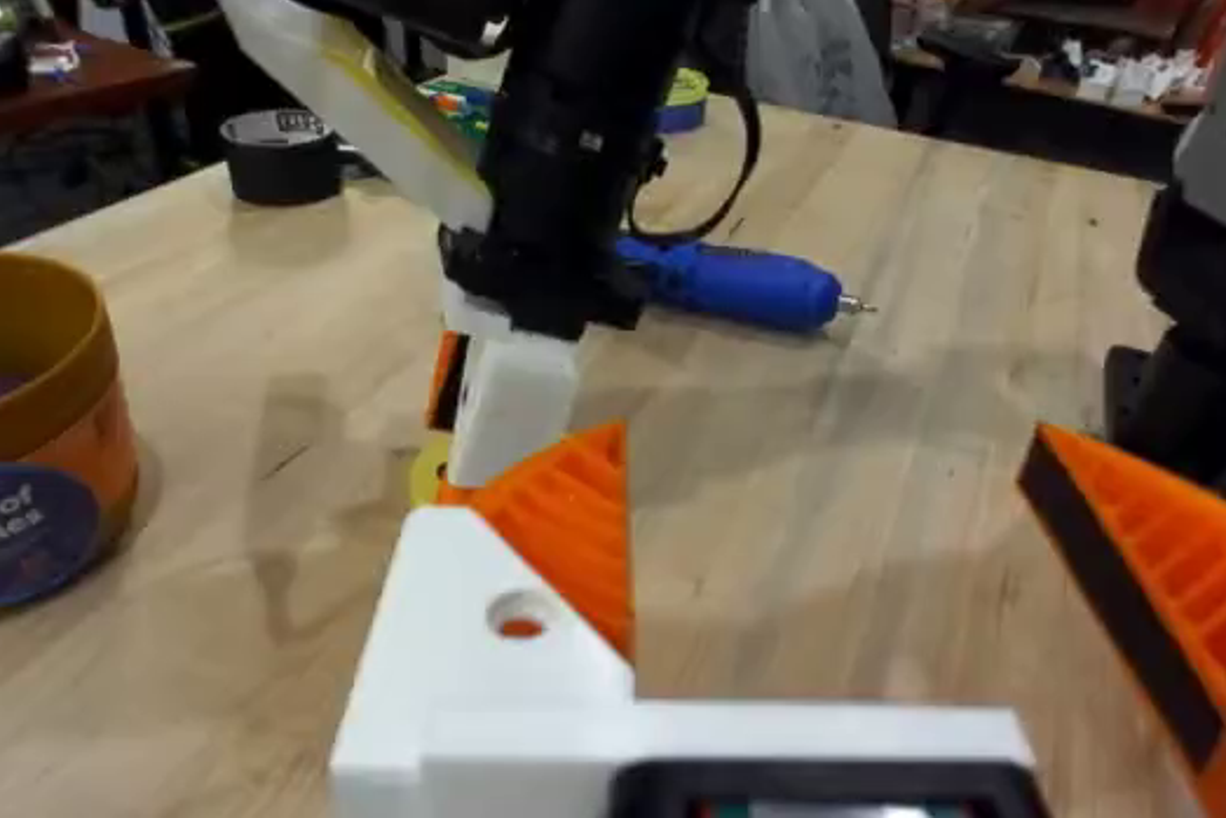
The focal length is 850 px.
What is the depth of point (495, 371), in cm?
30.9
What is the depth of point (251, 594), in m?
0.358
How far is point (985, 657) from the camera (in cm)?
35.8
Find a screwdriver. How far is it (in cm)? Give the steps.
Location: (746, 287)
Edge pixels: (738, 320), (751, 251)
Size in the image = √((751 - 738)² + (320 - 251)²) = 70 px
True size ≈ 4.5 cm
Depth = focal length · true size / size in the image = 850 · 4.5 / 70 = 54.6 cm
